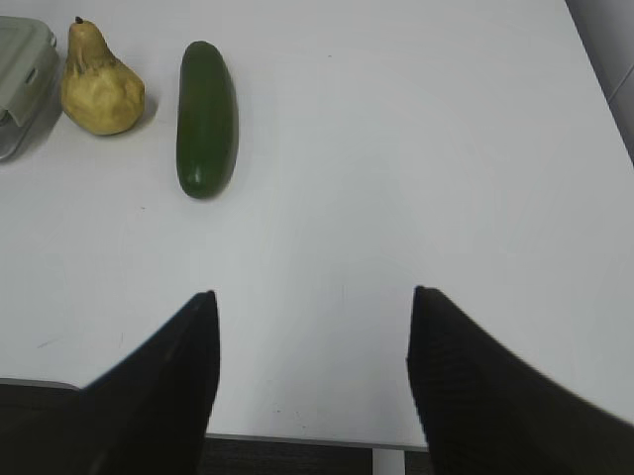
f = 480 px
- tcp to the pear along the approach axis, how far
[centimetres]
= 30.8
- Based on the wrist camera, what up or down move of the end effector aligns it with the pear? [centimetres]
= up 1.0
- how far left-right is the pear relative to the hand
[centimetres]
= left 16.6
